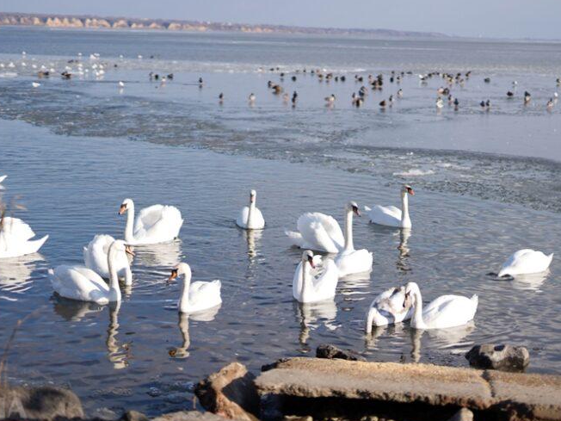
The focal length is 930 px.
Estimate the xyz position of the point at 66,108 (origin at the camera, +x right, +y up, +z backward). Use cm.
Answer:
(-723, 346, -3137)

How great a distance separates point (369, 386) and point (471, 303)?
11.3 ft

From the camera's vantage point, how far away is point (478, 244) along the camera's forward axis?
1453 centimetres

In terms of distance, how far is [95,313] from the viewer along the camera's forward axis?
10.9 metres

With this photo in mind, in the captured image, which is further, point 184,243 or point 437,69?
point 437,69

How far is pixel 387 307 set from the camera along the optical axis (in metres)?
10.8

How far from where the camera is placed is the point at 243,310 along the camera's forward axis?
11.2 metres

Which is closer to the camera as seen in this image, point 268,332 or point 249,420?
point 249,420

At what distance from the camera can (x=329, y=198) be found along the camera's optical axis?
17.8 metres

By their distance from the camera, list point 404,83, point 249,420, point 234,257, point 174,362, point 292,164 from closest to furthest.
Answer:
1. point 249,420
2. point 174,362
3. point 234,257
4. point 292,164
5. point 404,83

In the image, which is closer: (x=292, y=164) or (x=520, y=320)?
(x=520, y=320)

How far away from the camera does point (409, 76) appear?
5929 cm

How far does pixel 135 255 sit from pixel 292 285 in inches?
113

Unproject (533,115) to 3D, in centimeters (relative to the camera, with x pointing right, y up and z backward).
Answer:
(934, 350, -3460)

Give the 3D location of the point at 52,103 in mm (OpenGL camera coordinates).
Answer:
(-7986, 3730, -32432)

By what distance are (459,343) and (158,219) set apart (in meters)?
5.81

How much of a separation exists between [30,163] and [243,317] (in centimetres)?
1076

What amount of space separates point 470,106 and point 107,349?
2998cm

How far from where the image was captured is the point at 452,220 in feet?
53.0

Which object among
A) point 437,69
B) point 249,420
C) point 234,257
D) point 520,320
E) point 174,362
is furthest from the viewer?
point 437,69

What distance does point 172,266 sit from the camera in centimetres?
1312

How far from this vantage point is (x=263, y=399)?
327 inches

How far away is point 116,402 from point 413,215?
923cm
